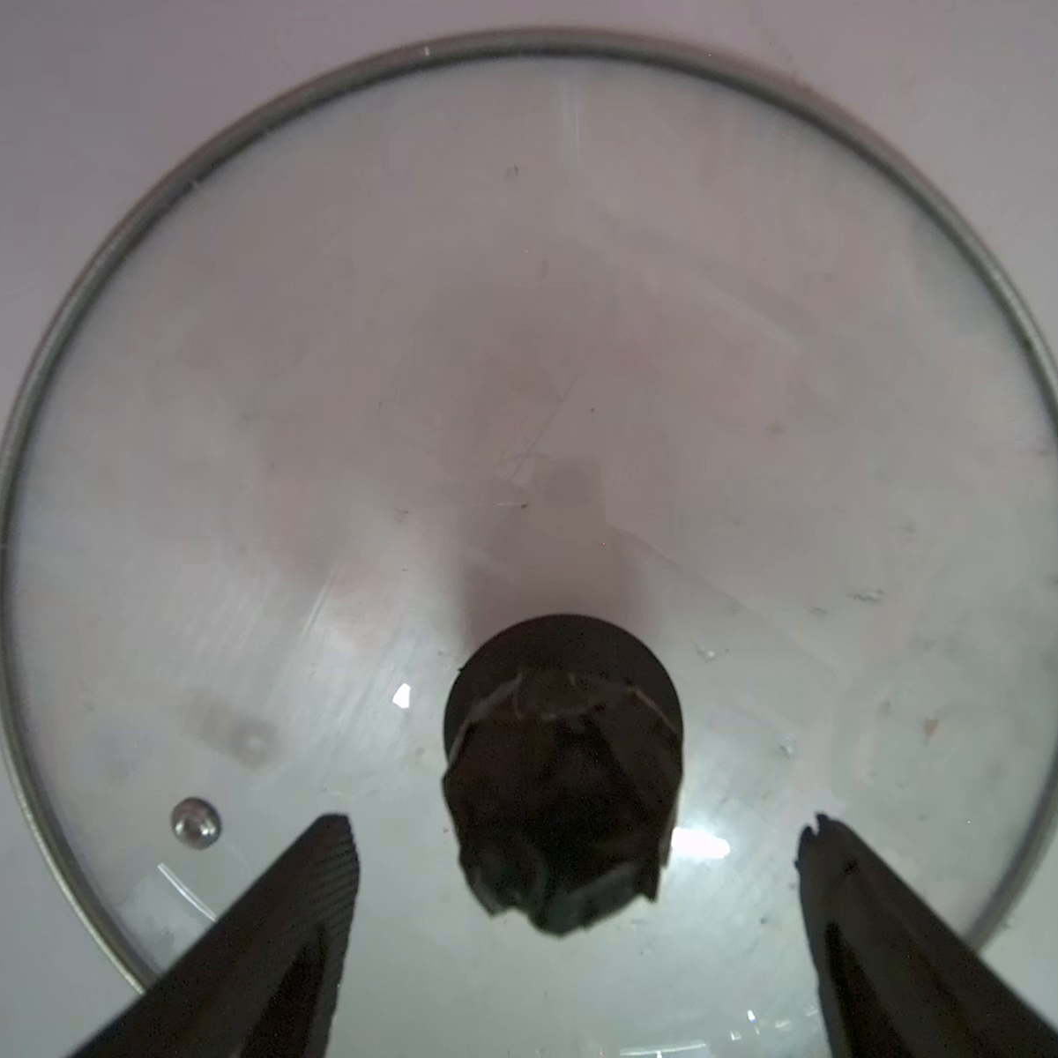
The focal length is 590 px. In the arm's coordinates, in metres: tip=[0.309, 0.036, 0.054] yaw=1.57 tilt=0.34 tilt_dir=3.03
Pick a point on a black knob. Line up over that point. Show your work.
Black knob: pixel (562, 769)
Going straight down, the gripper lands at: (581, 856)
Gap right in the picture ~ -0.003 m
Gap up in the picture ~ 0.017 m
Picture right, in the arm's axes = (cos(yaw), sin(yaw)) = (cos(1.57), sin(1.57)) = (0.001, 1.000)
Picture up, in the arm's axes = (-sin(yaw), cos(yaw)) = (-1.000, 0.001)
Move = gap right * picture right + gap up * picture up = -0.003 * (0.001, 1.000) + 0.017 * (-1.000, 0.001) = (-0.017, -0.003) m
Target = tip + move = (0.309, 0.036) + (-0.017, -0.003) = (0.292, 0.033) m
Distance to move = sqrt((-0.017)**2 + (-0.003)**2) = 0.017 m
Lined up before moving (within 0.02 m)? 0.017 < 0.02, so yes
